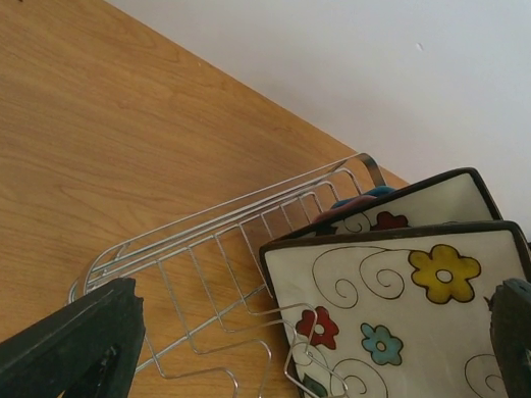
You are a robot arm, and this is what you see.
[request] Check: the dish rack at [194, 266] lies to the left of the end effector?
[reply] Yep
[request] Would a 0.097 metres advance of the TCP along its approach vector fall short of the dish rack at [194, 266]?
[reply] Yep
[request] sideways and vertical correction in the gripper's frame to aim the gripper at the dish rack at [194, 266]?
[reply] 0.110 metres to the left / 0.168 metres down
